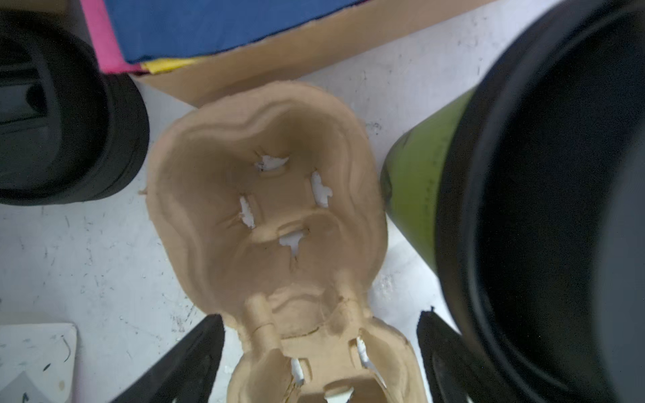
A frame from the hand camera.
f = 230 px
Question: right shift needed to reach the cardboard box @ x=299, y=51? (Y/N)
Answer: N

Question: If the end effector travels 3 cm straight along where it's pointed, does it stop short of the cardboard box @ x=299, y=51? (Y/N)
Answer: Y

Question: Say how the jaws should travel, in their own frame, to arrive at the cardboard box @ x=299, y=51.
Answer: 1.0 cm left; 9.8 cm up; 6.2 cm forward

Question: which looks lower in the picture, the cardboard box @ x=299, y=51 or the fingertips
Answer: the fingertips

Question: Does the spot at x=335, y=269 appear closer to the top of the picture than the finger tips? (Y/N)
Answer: Y

